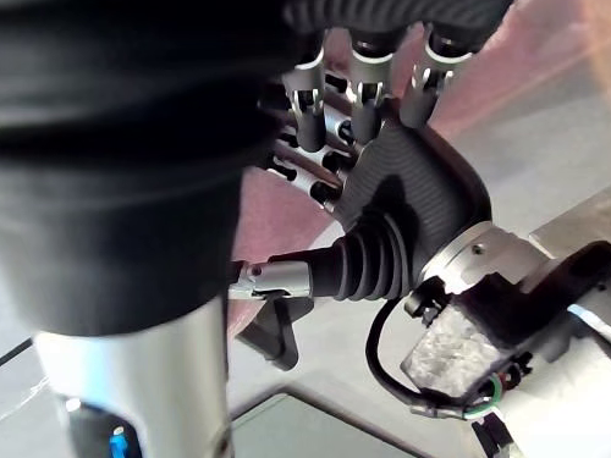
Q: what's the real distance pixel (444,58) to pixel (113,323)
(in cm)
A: About 11.6 centimetres
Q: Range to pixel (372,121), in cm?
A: About 17.2 centimetres
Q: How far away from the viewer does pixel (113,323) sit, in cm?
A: About 7.0 centimetres
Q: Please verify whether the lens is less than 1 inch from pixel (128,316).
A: No
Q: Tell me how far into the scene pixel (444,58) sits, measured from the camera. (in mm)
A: About 115 millimetres
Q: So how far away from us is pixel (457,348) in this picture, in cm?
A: About 13.6 centimetres
